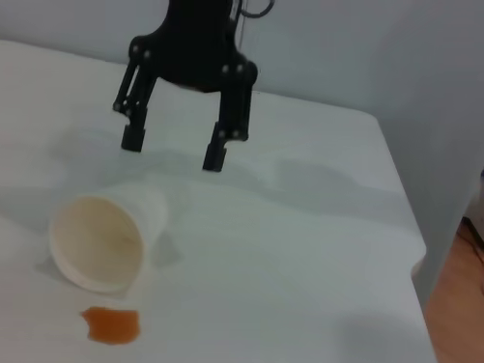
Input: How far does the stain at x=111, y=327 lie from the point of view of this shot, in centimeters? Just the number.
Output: 38.6
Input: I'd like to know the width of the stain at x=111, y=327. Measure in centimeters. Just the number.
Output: 3.3
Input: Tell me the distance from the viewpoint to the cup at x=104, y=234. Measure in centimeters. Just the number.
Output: 41.2
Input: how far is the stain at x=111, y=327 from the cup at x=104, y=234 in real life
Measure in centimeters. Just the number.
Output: 6.7
